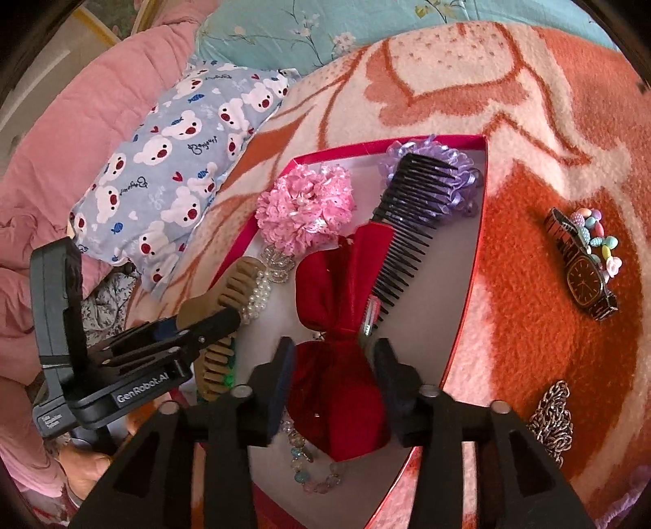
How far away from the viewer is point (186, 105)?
332mm

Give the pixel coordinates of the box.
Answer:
(467, 293)

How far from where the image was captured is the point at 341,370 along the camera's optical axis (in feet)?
0.395

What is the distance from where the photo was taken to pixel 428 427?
0.216 ft

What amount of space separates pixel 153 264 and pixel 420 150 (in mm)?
433

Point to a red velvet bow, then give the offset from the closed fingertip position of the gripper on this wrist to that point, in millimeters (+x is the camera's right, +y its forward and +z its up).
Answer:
[341, 354], offset (5, -2, -2)

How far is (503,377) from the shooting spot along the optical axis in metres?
0.103

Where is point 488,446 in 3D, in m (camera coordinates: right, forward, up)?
(0.051, 0.055, -0.053)

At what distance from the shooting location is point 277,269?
0.703 feet

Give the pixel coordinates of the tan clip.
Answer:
(197, 309)

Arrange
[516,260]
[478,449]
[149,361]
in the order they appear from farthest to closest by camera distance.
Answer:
[516,260]
[149,361]
[478,449]

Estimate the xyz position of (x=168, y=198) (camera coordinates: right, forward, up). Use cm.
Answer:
(-27.2, 34.3, 13.6)

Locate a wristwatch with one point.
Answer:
(586, 280)

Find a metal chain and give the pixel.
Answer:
[553, 414]

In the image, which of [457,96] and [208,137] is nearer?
[457,96]

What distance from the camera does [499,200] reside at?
0.145 meters

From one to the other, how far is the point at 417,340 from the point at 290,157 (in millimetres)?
309

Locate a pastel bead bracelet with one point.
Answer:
(598,236)

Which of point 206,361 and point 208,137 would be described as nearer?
point 206,361

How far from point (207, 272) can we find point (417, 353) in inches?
10.54

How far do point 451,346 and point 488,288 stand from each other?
0.141ft

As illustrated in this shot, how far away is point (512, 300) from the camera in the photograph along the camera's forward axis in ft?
0.385

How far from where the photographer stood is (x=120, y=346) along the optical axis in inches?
5.50
